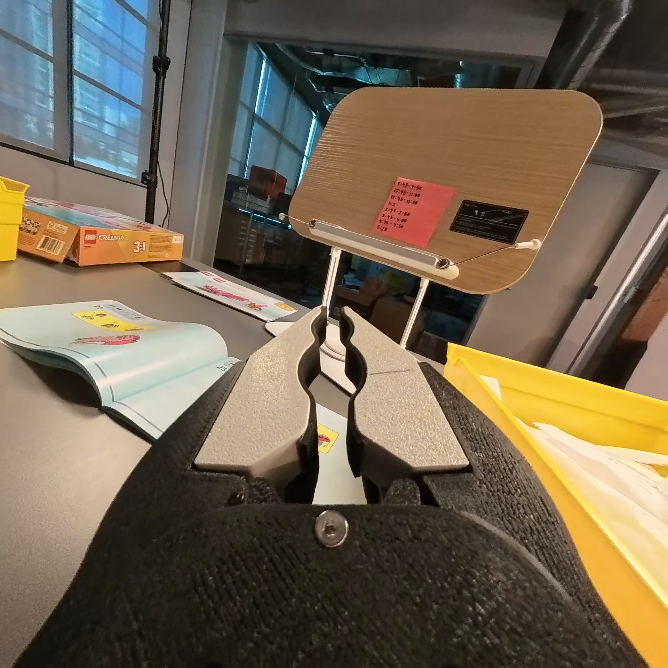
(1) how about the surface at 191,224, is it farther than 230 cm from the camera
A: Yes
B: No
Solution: A
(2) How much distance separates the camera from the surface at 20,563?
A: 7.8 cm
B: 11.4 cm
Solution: B
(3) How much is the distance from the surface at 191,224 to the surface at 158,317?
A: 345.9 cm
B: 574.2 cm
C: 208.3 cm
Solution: A
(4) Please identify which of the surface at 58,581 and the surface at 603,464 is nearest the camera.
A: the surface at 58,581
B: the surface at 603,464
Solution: A
